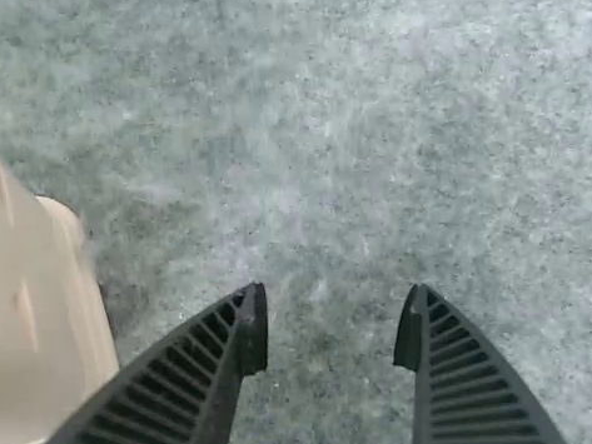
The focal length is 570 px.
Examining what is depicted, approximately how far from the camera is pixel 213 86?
0.181 metres

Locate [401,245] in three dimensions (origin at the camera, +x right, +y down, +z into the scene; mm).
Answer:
(30, 7, 163)

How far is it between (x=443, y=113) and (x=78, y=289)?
0.393 feet

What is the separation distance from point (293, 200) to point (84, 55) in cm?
8.6

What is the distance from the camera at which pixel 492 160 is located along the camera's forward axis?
0.173m

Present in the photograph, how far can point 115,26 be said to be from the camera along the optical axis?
19.0 centimetres

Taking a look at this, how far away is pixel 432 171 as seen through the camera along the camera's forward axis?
0.171m

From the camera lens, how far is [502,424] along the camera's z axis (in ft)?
0.289

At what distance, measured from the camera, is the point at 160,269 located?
160 mm

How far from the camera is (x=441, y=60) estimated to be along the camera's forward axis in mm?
186

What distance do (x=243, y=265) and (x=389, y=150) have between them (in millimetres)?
57

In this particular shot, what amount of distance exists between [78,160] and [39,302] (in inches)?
2.58

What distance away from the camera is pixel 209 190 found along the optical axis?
0.168 m

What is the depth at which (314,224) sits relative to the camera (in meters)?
0.165

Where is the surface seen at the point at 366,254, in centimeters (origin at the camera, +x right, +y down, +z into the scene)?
(2.0, 0.9, 16.2)

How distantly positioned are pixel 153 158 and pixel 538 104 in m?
0.122

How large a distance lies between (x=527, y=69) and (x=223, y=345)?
0.138 meters

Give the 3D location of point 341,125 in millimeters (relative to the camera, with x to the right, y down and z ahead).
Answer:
(14, -30, 177)
